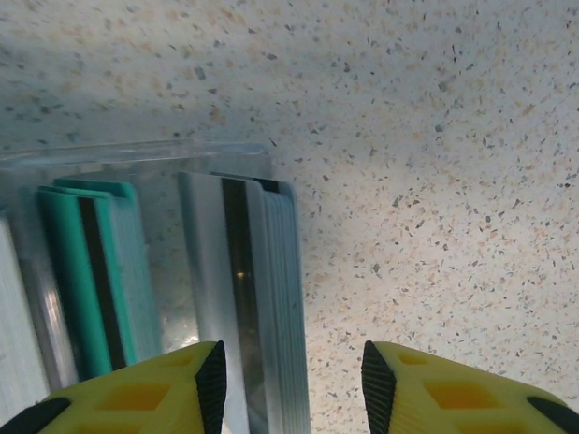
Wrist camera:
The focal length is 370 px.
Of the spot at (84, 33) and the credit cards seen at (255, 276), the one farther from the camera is the spot at (84, 33).
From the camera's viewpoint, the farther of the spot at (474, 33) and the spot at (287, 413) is the spot at (474, 33).
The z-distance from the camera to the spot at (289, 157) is 6.0 inches.
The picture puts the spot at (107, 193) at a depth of 3.6 inches.
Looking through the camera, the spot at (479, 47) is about 6.1 inches away.
